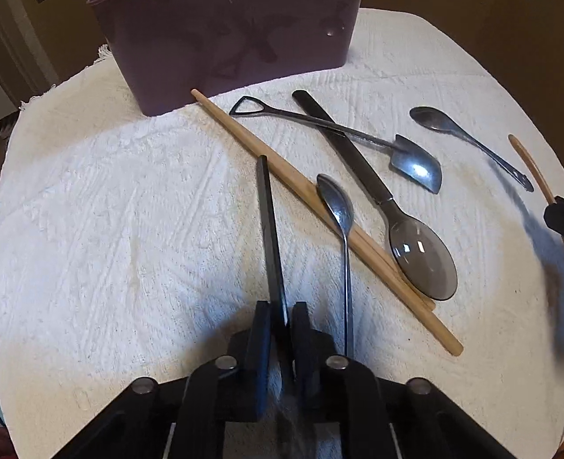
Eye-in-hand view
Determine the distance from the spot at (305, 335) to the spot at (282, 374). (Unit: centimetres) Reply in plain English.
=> The 3D distance between the spot at (305, 335) and the spot at (282, 374) comes to 3.7 centimetres.
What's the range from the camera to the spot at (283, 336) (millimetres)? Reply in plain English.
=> The spot at (283, 336) appears at a camera distance of 111 millimetres.
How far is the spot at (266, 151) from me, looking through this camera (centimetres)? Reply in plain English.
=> The estimated depth of the spot at (266, 151) from the camera is 15.8 centimetres.
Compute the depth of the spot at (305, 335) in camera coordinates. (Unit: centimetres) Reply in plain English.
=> The camera sees the spot at (305, 335) at a depth of 9.0 centimetres.
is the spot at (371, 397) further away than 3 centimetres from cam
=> yes
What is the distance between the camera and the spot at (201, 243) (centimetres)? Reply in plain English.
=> The spot at (201, 243) is at a depth of 13.7 centimetres.
